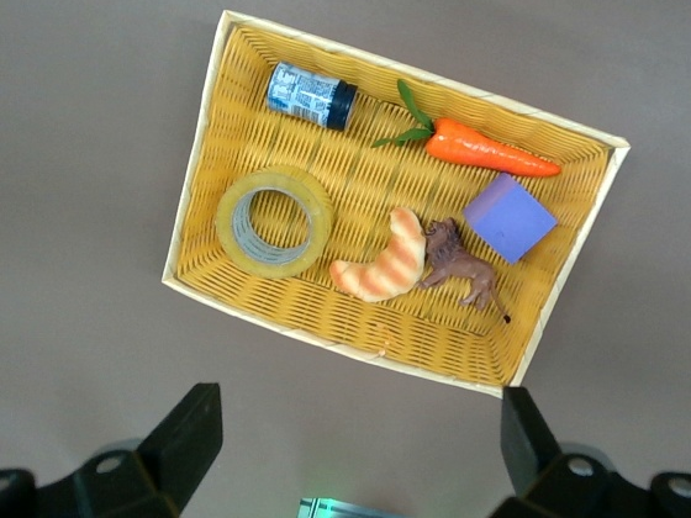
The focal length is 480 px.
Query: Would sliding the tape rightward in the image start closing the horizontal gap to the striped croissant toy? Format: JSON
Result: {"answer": "yes"}
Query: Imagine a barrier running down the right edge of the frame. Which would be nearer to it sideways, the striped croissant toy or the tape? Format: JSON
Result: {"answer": "the striped croissant toy"}
